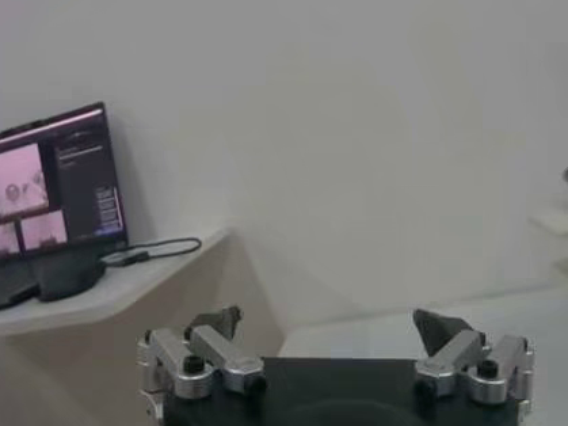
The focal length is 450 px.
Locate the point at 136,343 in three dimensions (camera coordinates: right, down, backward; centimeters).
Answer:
(-28.7, 25.5, -89.2)

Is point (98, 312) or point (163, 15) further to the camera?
point (163, 15)

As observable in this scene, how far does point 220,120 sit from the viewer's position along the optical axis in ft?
2.504

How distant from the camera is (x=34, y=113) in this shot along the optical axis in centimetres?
85.9

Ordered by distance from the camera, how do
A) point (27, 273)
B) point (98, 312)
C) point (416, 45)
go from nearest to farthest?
point (98, 312) → point (416, 45) → point (27, 273)

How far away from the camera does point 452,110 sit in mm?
664

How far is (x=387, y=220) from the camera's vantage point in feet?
2.359

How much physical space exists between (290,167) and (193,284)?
287mm

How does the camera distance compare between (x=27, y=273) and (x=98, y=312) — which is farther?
(x=27, y=273)

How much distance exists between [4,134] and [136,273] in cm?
48.4

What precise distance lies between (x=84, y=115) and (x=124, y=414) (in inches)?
23.46

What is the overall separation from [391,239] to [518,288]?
213 millimetres

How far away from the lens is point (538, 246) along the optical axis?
2.181 ft

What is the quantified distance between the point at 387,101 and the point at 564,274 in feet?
1.219

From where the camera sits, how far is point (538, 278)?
672 mm

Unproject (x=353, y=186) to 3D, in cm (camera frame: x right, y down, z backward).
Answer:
(11.4, -4.3, -72.4)

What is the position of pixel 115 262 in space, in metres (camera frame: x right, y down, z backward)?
(-0.237, 0.070, -0.649)

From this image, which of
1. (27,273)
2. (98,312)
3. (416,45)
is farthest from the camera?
(27,273)

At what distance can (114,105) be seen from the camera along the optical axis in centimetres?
81.1

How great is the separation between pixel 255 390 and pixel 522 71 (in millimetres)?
652

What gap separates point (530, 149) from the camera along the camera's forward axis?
0.644 metres

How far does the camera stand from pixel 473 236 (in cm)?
68.8

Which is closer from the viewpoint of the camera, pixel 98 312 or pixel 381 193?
pixel 98 312
